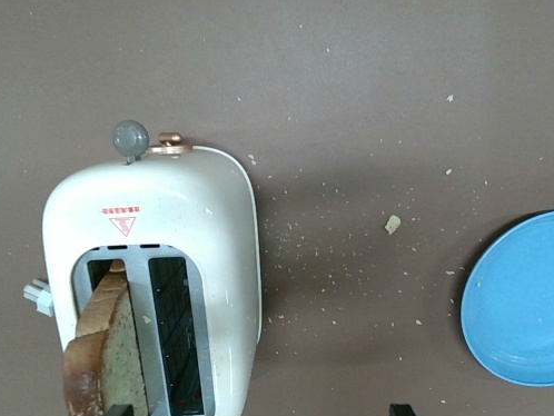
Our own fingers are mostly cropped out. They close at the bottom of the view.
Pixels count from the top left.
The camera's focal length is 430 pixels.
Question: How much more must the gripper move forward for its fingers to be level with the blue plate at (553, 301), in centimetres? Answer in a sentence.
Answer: The approach-axis offset between the TCP and the blue plate at (553, 301) is 29.8 centimetres.

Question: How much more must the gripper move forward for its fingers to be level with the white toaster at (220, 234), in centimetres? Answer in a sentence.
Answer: The approach-axis offset between the TCP and the white toaster at (220, 234) is 12.7 centimetres.

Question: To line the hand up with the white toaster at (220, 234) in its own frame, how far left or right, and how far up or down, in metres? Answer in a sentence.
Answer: To line the gripper up with the white toaster at (220, 234) in its own frame, it should move 0.036 metres left and 0.062 metres up.

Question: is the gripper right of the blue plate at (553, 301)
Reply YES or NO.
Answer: NO

